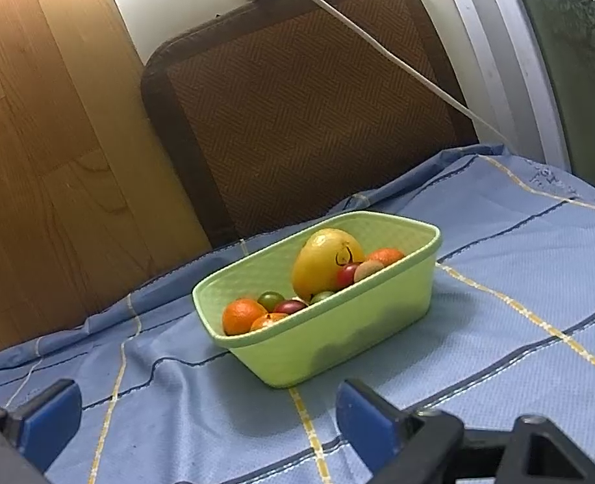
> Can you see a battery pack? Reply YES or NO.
NO
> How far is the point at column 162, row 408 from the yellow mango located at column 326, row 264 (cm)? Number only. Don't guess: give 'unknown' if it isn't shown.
16.5
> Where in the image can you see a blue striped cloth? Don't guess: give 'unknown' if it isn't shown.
column 542, row 375
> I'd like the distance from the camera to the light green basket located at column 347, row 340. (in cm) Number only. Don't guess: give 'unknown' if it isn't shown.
31.2
